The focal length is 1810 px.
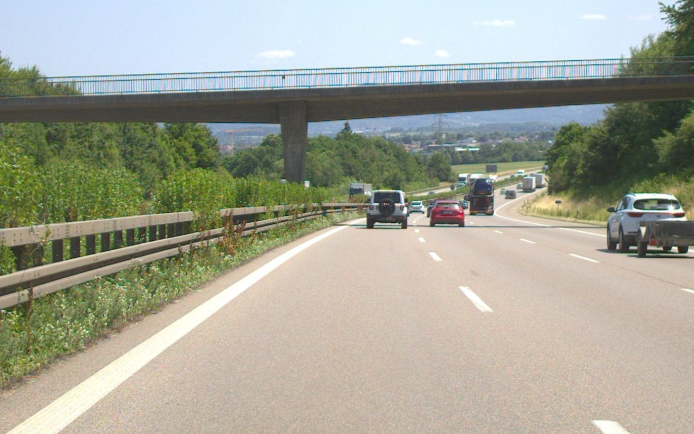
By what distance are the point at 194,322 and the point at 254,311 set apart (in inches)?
81.1

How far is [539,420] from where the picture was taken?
12.0 meters

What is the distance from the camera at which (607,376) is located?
1482 cm

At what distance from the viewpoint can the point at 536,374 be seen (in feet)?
49.0

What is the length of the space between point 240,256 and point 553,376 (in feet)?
67.5

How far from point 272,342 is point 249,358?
1734mm

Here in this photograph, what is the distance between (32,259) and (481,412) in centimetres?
655

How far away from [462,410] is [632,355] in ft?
15.4

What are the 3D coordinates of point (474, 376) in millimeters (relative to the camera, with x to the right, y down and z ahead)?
(1037, 1288, 14727)

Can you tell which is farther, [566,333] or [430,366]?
[566,333]

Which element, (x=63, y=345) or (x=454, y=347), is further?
(x=454, y=347)

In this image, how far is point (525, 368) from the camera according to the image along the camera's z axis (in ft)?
50.4

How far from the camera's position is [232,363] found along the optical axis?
15.6m

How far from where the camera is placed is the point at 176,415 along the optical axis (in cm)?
1203

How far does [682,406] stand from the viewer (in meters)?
12.8

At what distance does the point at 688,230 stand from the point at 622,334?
2559 cm

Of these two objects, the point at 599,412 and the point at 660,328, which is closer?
the point at 599,412

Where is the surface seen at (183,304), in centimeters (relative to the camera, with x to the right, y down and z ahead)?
(-209, 111, 2310)

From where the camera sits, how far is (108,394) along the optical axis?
13.2 meters

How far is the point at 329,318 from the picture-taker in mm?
21097

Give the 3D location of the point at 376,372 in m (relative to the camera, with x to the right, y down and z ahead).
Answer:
(0.24, 1.27, 14.93)

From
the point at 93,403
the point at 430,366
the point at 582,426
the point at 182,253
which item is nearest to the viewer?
the point at 582,426

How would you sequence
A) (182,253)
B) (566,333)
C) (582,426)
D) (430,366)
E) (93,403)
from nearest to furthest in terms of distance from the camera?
(582,426) < (93,403) < (430,366) < (566,333) < (182,253)
